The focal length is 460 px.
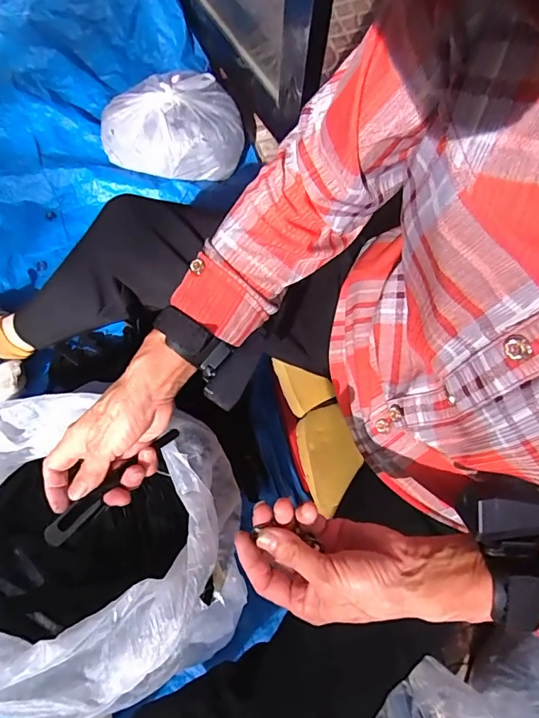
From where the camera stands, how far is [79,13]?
102.2cm

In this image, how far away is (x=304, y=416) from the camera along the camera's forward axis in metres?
0.583

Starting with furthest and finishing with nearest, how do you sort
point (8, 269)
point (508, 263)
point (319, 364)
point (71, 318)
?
point (8, 269) → point (71, 318) → point (319, 364) → point (508, 263)

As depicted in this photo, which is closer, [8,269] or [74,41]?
[8,269]

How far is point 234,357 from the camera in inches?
15.51

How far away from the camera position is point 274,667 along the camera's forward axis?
1.736 ft

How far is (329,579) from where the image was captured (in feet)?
0.974

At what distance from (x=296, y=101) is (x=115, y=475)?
2.706 ft

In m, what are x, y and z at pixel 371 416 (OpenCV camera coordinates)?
(0.091, 0.051, 0.408)

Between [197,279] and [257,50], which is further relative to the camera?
[257,50]

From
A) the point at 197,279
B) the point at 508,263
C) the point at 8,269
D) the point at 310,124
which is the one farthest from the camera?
the point at 8,269

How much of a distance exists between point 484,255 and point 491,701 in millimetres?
649

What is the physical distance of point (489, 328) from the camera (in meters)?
0.231

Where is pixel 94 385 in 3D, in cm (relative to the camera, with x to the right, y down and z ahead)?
(-24.2, 3.8, 63.0)

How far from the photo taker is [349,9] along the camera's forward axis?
1170 millimetres

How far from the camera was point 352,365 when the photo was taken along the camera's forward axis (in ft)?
1.472

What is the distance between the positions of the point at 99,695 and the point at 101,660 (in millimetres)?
27

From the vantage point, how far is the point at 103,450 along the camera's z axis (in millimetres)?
354

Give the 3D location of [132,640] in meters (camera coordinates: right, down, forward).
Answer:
(-0.112, 0.231, 0.367)

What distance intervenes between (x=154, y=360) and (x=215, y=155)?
2.226 ft

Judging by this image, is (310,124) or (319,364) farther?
(319,364)

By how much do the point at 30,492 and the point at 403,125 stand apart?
49.5cm

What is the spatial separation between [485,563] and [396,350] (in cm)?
16.8
